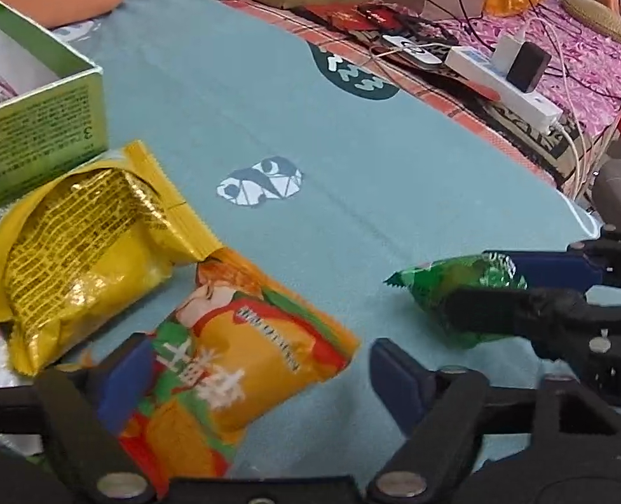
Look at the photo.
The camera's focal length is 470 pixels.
What is the depth value of the power strip at (499, 83), in cm? Roughly is fine. Return JSON.
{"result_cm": 58}

What is the depth value of the orange snack packet at (243, 353), in cm? Roughly is fine. Return JSON.
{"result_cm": 14}

What is the depth value of the surface at (199, 19), in cm? Roughly is fine. Return JSON.
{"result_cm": 40}

What is the depth value of the yellow packet at (84, 258), in cm? Roughly is fine. Return JSON.
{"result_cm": 15}

What is the depth value of the surface at (177, 259), in cm? Roughly is fine. Return JSON.
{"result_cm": 16}

What is the depth value of the surface at (460, 410), in cm? Roughly is fine. Return JSON.
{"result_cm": 8}

Which is nearer to us in this shot, the surface at (430, 432) or the surface at (615, 27)? Return JSON.
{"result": "surface at (430, 432)"}

